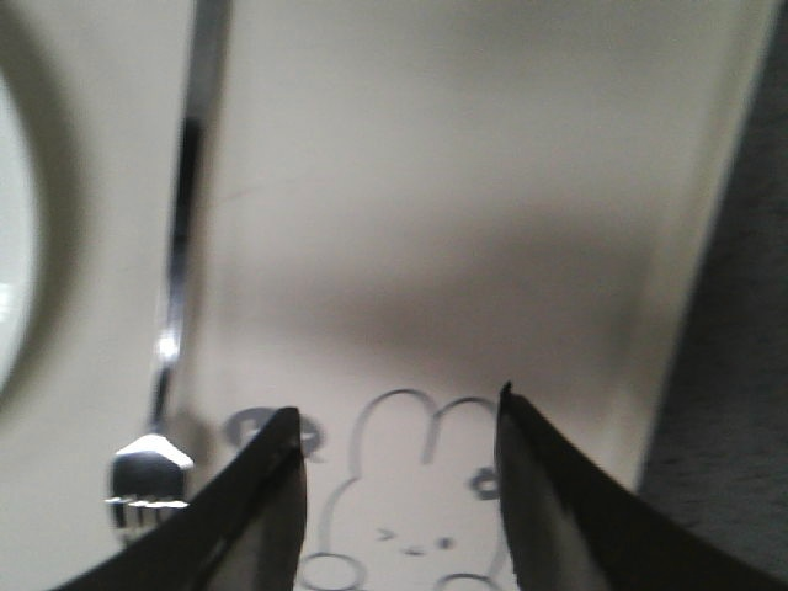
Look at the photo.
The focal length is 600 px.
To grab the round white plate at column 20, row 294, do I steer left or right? Going by the photo, left.
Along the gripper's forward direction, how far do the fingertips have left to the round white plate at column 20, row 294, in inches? Estimated 2.7 in.
